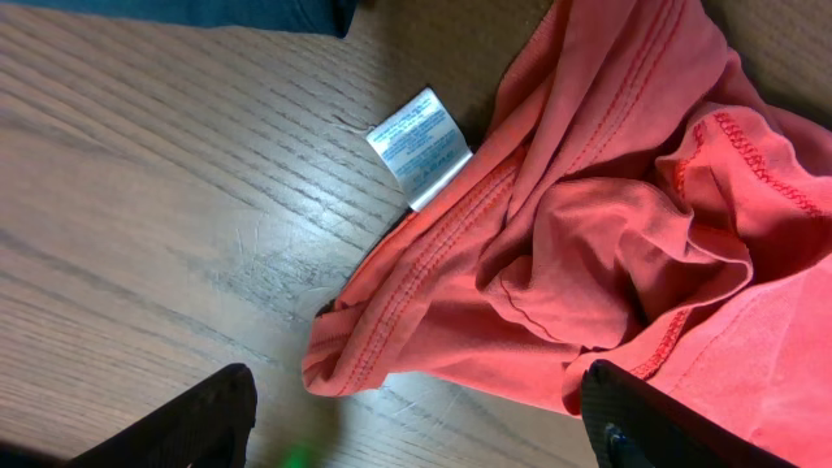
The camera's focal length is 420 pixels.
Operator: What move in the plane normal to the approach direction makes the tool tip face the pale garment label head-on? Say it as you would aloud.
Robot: Zero centimetres to the right and three centimetres up
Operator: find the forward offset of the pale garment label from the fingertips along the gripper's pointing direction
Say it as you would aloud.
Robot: Ten centimetres
